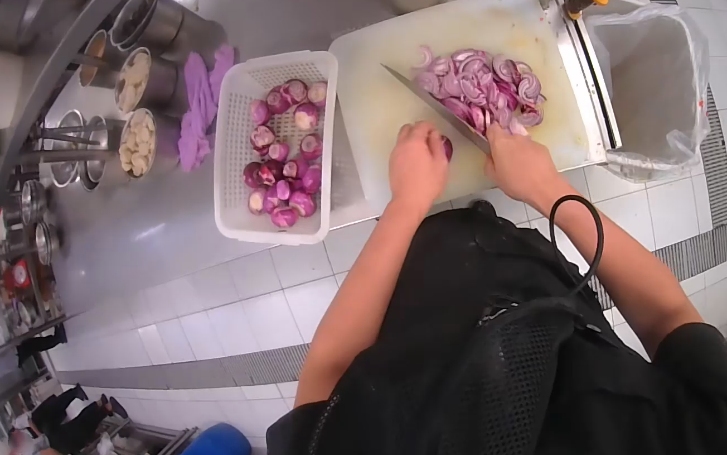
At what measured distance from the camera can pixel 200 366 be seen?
6.092 ft

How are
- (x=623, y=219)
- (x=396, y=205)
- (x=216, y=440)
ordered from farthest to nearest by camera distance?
1. (x=216, y=440)
2. (x=623, y=219)
3. (x=396, y=205)

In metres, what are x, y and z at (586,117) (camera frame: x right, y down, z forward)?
(0.374, -0.200, 0.479)

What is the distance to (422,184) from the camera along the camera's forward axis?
447 millimetres

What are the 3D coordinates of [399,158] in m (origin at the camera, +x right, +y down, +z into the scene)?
(0.047, -0.095, 0.465)

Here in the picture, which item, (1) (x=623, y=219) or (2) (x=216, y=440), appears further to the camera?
(2) (x=216, y=440)

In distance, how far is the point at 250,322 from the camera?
5.706 ft

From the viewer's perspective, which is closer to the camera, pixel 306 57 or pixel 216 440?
pixel 306 57

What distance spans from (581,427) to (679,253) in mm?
1581

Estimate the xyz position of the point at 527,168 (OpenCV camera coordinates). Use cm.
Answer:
(20.0, -7.5, 38.6)

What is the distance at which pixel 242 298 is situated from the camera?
5.553ft

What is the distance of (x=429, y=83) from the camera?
1.683 feet

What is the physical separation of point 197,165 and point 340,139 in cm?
35.0

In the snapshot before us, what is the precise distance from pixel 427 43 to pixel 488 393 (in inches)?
21.22

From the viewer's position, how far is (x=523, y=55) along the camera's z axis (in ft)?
1.540

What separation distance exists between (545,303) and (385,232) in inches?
10.74

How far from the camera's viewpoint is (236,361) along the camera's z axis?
1807mm

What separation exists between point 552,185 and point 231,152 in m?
0.541

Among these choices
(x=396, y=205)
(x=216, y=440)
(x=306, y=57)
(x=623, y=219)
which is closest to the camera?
(x=396, y=205)

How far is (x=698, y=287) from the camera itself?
1.033 metres

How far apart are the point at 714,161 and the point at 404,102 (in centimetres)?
157.3

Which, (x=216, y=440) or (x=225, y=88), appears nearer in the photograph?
(x=225, y=88)

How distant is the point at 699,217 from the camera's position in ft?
3.238
